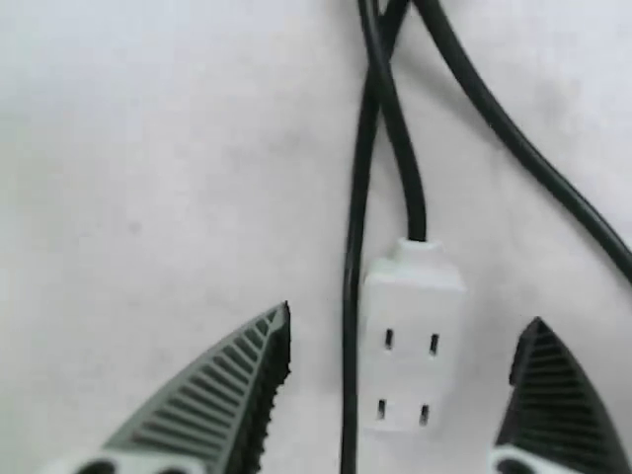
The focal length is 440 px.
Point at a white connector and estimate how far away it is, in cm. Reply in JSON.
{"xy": [413, 290], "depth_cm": 12.3}
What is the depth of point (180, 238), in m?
0.146
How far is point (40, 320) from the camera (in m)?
0.161
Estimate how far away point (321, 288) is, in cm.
14.5
